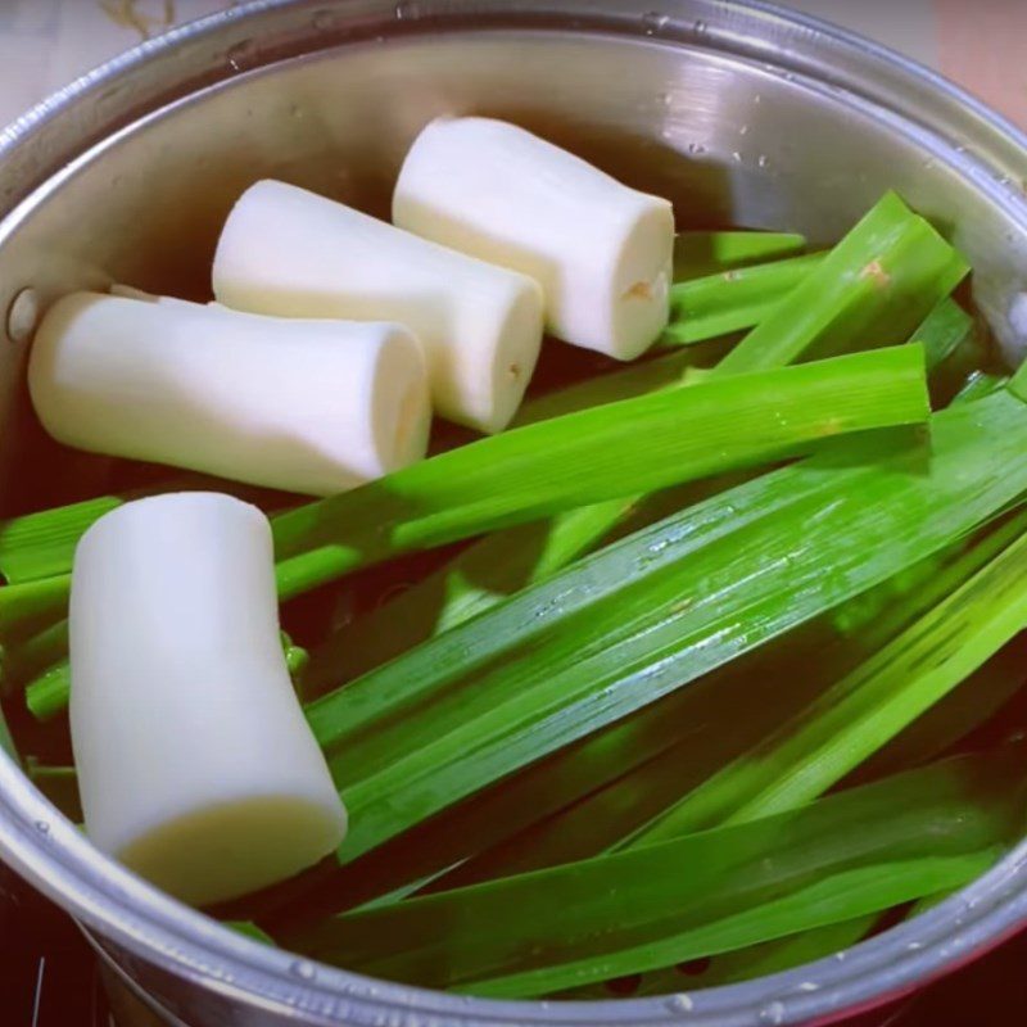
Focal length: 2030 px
Operator: Give me the depth of the long green leaf blade at pixel (692,890). Tell me briefly.
Robot: 49.1 centimeters or so.
Operator: Work out how far the peeled cassava piece at pixel (193,704) is from the camera's viewpoint. Tell me briefly.
Robot: Estimated at 47.5 centimeters.
Operator: Give the depth of the point at (582,772) relative to the camera. Answer in a sentence.
Robot: It's about 51.8 centimeters away.
Operator: Looking at this photo, is the point at (31,231) or the point at (208,724) farther from where the picture was taken? Tell me briefly.
Robot: Farther: the point at (31,231)
